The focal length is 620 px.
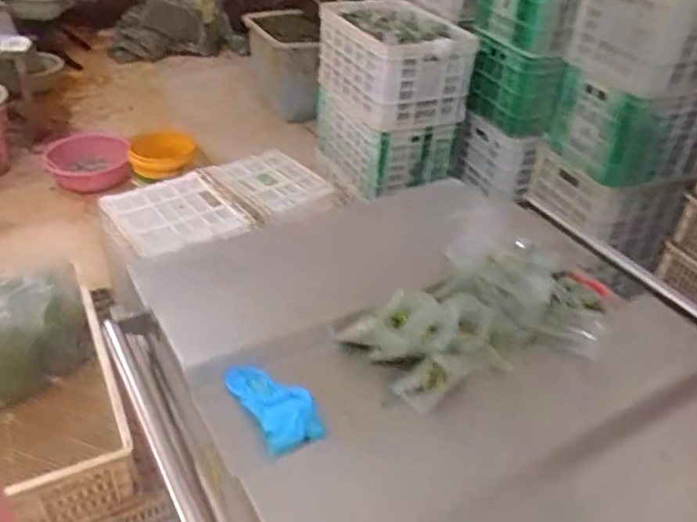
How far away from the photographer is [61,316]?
1.528 meters

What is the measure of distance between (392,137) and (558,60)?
641mm

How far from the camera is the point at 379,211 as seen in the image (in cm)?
125.0

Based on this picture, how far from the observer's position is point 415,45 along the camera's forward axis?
217.2cm

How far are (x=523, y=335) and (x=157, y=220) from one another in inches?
50.50

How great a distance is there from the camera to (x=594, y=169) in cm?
222.0

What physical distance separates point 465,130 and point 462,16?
16.94 inches

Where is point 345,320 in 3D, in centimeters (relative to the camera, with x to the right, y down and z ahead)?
(-0.4, 7.9, 82.7)

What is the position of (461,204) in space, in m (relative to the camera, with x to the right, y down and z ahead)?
(0.217, -0.108, 1.198)

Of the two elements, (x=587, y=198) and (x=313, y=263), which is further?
(x=587, y=198)

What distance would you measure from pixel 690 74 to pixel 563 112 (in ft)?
1.260

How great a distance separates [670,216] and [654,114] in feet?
1.066

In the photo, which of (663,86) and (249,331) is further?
(663,86)

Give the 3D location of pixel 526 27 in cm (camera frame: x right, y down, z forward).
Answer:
(64.4, -84.3, 226.5)

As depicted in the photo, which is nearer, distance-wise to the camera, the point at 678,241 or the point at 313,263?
the point at 313,263

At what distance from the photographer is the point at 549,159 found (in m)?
2.297

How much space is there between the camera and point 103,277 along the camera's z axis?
8.584 ft

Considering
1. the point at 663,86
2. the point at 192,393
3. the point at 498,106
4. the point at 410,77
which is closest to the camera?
the point at 192,393

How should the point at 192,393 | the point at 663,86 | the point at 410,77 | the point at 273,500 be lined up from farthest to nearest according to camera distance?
1. the point at 410,77
2. the point at 663,86
3. the point at 192,393
4. the point at 273,500

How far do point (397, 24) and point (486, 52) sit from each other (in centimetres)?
36.2

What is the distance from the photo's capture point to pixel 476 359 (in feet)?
2.454

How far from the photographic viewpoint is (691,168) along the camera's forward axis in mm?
1944

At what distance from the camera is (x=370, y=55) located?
2241 millimetres
